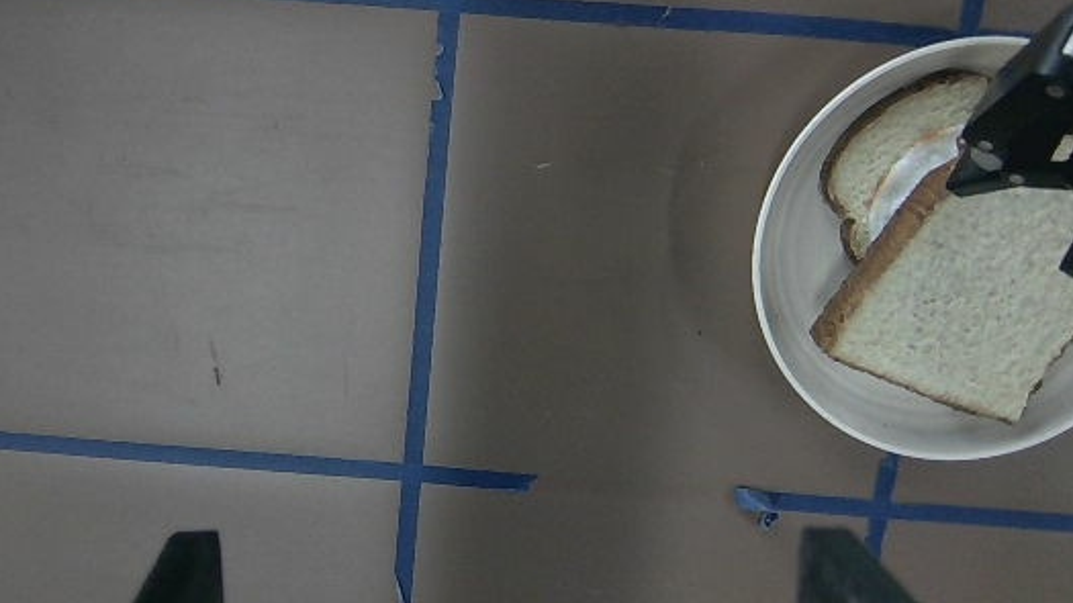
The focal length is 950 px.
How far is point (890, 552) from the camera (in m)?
0.493
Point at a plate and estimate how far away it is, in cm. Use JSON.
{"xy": [798, 266], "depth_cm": 45.8}
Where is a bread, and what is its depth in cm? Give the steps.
Pixel: (939, 103)
Endpoints: (838, 215), (946, 72)
Size in pixels = √((946 − 838)² + (215 − 72)²) = 179 px
True size ≈ 8.0 cm
Depth = focal length × true size / size in pixels = 950 × 8.0 / 179 = 42.5 cm
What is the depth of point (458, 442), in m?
0.487
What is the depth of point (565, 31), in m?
0.447
